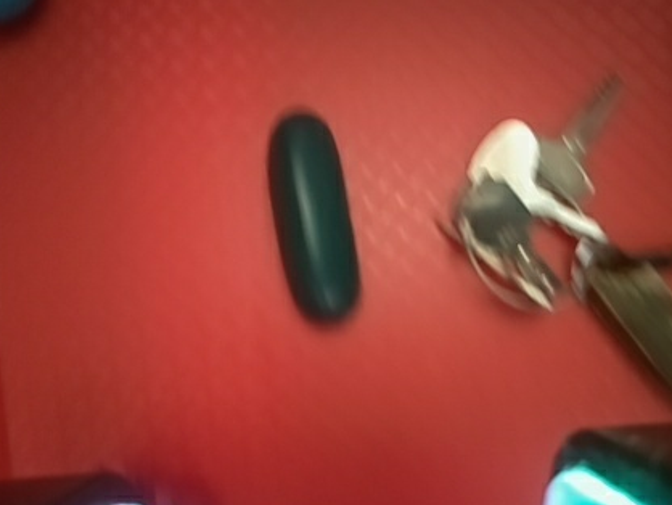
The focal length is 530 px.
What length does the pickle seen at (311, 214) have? 72 millimeters
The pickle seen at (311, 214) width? 25 millimeters
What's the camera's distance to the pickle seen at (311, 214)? 175 millimeters
